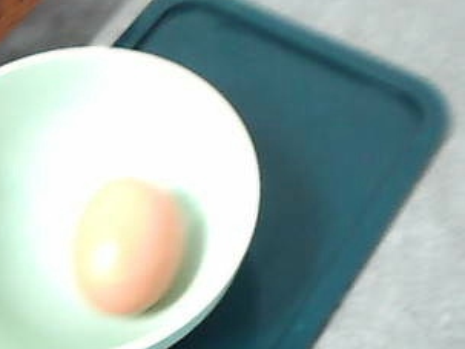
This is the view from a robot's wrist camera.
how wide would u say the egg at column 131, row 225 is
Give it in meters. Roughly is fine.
0.04m
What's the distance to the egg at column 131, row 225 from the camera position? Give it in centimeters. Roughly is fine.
26cm
